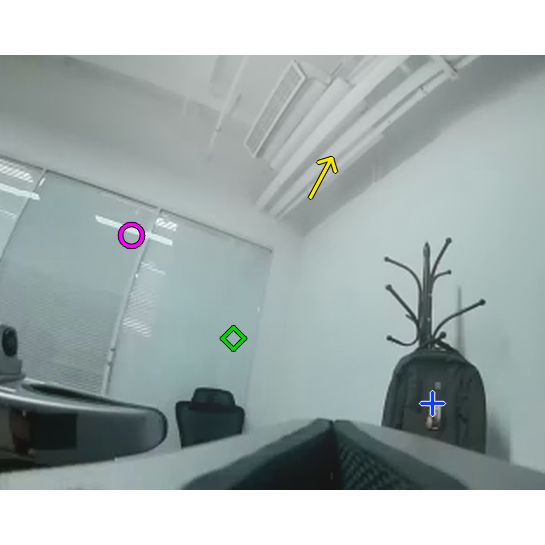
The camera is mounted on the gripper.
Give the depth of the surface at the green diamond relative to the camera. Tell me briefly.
223 cm, roughly.

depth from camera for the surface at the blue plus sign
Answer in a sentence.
I'd say 61 cm.

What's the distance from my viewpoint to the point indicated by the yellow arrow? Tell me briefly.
188 cm or so.

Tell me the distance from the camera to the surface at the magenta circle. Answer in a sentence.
Its depth is about 217 cm.

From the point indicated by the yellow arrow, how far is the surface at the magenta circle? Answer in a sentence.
The distance is about 172 cm.

